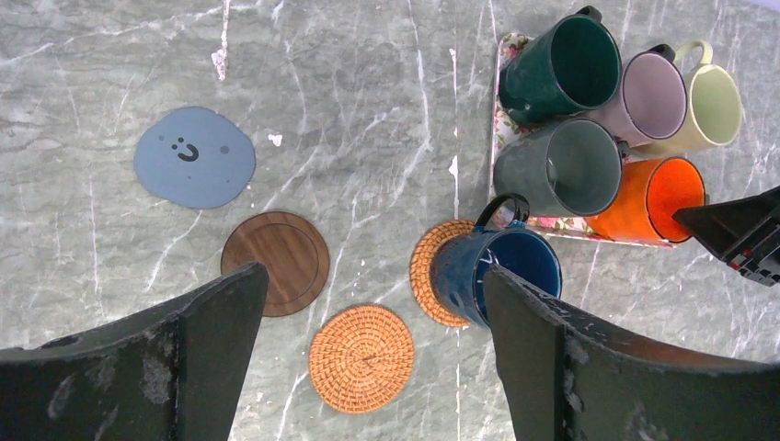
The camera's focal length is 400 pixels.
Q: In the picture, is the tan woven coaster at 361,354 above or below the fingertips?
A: below
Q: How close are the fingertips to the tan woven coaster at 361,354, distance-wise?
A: 23.8 centimeters
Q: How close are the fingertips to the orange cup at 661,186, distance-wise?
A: 38.2 centimeters
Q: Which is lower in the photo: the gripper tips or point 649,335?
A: point 649,335
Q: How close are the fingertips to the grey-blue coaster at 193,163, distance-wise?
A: 24.3 centimeters
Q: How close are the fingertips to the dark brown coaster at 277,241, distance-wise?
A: 21.2 centimeters
